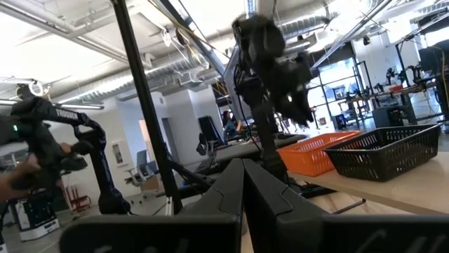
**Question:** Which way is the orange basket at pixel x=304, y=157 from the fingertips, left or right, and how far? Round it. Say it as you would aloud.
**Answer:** right by sixteen centimetres

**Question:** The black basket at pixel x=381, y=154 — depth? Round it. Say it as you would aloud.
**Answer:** thirty-two centimetres

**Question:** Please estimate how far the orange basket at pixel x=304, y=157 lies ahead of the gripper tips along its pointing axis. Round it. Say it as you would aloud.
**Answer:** thirty-three centimetres

